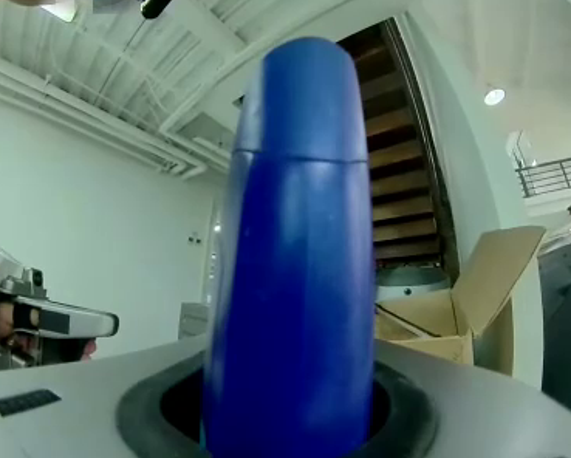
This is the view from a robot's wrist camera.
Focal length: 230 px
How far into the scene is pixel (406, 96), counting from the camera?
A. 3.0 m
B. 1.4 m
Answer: B. 1.4 m
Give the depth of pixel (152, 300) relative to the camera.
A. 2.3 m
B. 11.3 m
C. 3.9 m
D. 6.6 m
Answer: A. 2.3 m
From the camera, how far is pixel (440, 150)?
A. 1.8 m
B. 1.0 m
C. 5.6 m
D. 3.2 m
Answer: A. 1.8 m
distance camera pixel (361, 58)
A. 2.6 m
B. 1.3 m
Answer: B. 1.3 m
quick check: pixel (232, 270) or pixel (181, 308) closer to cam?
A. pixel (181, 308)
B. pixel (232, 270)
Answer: B. pixel (232, 270)
